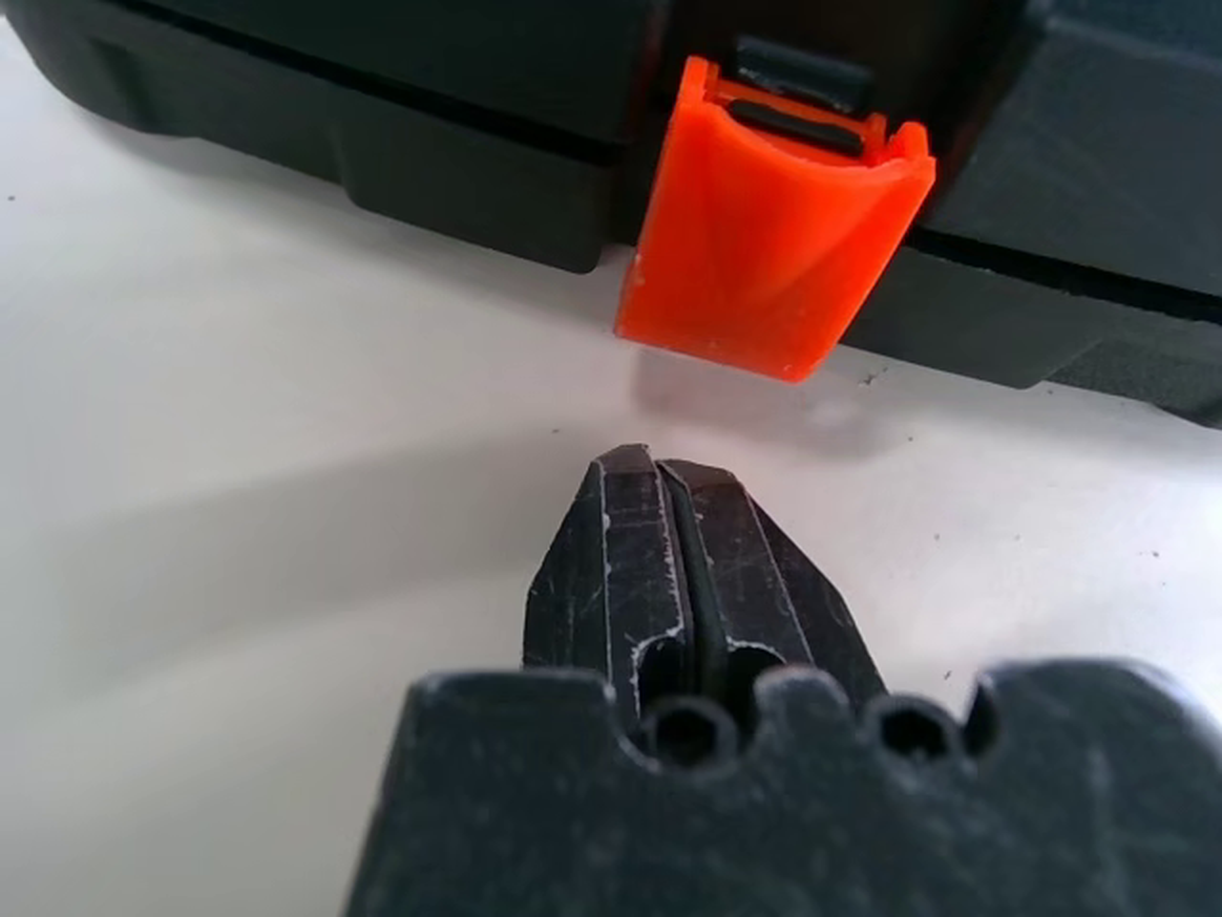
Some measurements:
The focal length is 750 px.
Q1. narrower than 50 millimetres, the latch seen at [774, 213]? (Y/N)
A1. Y

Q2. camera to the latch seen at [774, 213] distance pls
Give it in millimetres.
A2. 77 millimetres

